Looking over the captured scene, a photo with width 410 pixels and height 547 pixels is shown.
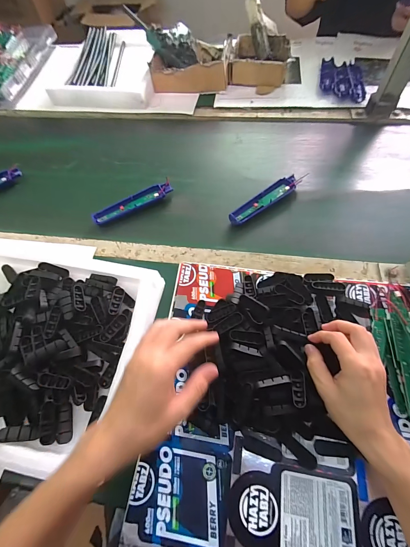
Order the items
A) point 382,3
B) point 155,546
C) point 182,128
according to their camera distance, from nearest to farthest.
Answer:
point 155,546 → point 182,128 → point 382,3

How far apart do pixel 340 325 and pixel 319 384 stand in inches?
3.25

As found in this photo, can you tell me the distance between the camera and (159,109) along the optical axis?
747 millimetres

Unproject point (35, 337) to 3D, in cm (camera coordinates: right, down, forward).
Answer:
(-24.7, 9.3, 38.1)

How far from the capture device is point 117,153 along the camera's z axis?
63.8 cm

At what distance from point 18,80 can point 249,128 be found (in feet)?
2.510

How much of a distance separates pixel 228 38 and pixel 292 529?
1056 mm

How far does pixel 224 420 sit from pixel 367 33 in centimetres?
116.6

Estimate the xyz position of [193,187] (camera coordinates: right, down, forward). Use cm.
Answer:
(-2.6, -19.0, 57.8)

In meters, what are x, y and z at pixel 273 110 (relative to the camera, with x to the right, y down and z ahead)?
(0.181, -0.431, 0.693)

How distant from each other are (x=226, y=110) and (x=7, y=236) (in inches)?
24.20

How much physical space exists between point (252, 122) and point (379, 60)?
47.2 centimetres

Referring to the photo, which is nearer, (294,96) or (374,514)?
(374,514)

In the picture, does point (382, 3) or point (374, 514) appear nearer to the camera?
point (374, 514)

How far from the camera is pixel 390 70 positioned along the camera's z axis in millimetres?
572

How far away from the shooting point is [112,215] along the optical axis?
0.548m

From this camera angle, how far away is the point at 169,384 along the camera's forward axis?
0.256m

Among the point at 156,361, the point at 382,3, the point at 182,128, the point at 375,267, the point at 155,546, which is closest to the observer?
the point at 156,361

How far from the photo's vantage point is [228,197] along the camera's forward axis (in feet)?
1.834

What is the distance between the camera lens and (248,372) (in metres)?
0.338

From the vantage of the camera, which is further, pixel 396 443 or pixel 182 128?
pixel 182 128

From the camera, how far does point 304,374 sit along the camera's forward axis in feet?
1.122

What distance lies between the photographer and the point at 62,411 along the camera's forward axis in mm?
347
